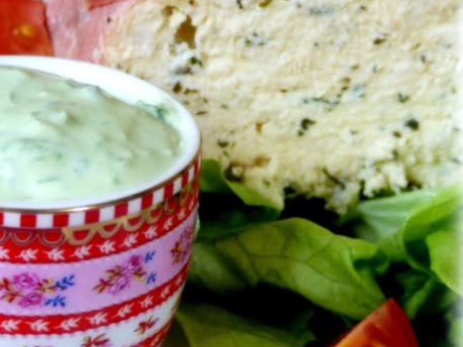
the floral ceramic cup distance from viewpoint: 9 in
distance camera to the green salad leaf located at (297, 264): 12 in
true distance the green salad leaf located at (297, 264) to the floral ceramic cup located at (21, 280): 3 in
